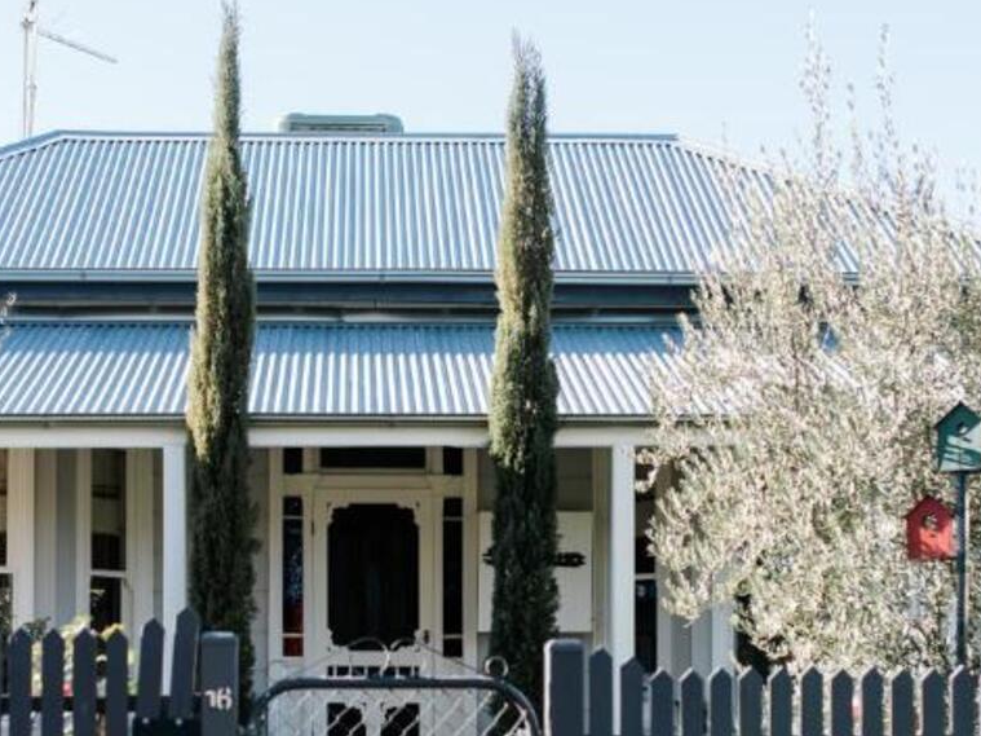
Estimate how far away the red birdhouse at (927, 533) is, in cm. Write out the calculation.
Opposite edges: (930, 495), (930, 561)
Real size ≈ 29.6 cm
Apparent size = 561 - 495 = 66 px
Focal length ≈ 1700 px
Depth = focal length * real size / apparent size = 1700 * 29.6 / 66 = 762.4 cm
